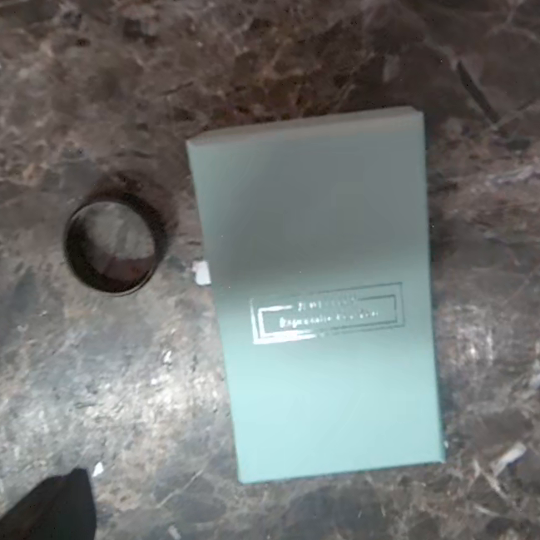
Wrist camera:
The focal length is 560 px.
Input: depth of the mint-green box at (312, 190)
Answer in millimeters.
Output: It's roughly 122 millimeters from the lens.
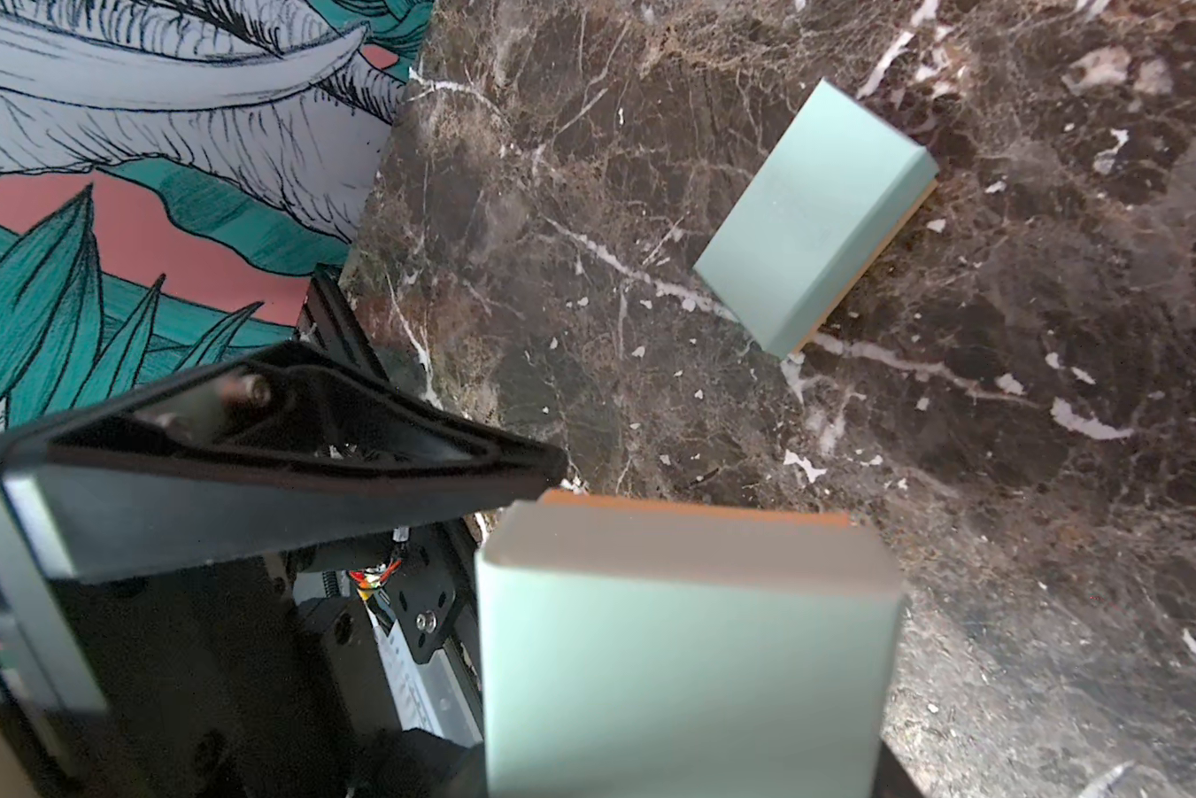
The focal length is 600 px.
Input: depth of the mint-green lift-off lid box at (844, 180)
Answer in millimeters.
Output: It's roughly 208 millimeters from the lens.
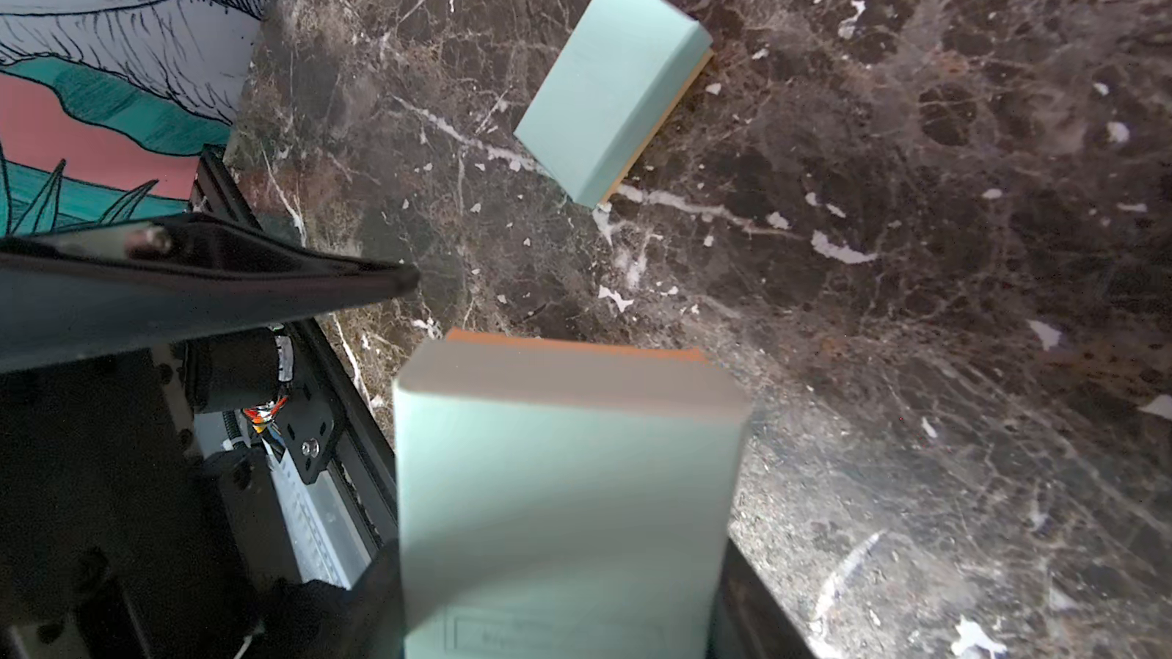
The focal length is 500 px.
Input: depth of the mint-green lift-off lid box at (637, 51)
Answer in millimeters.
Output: It's roughly 200 millimeters from the lens.
